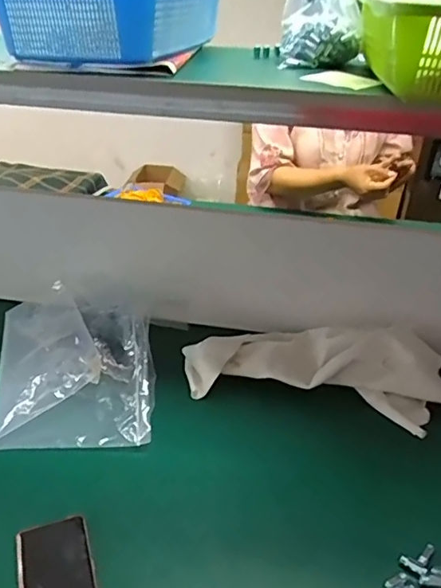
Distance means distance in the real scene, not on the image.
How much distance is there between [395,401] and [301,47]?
0.52 metres

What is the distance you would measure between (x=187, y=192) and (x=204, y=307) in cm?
207.6

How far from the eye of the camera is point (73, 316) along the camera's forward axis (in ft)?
2.90

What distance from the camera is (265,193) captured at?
57.61 inches

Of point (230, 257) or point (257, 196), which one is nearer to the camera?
point (230, 257)

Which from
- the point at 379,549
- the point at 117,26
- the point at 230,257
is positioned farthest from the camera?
the point at 230,257

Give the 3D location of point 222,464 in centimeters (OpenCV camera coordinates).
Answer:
(0.2, 25.3, 79.3)

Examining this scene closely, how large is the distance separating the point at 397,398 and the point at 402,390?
1.8 cm

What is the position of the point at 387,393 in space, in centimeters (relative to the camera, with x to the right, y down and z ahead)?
(25.4, 15.3, 82.4)

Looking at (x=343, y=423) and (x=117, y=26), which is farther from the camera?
(x=343, y=423)

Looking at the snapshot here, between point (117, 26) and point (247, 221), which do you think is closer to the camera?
point (117, 26)

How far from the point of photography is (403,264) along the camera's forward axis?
0.88m

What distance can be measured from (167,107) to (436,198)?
6.461 feet

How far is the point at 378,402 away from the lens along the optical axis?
2.671ft

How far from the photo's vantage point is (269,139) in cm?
137.0

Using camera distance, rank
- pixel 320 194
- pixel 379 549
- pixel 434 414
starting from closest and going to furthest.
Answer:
pixel 379 549
pixel 434 414
pixel 320 194

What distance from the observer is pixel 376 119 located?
23.91 inches

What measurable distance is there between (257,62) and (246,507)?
0.65 metres

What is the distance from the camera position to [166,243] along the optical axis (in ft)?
2.86

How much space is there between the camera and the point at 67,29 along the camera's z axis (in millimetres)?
611

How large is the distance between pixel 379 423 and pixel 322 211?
0.83 meters

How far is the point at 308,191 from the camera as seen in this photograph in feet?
4.60

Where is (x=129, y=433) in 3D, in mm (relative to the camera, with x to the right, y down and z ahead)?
(-123, 190, 726)
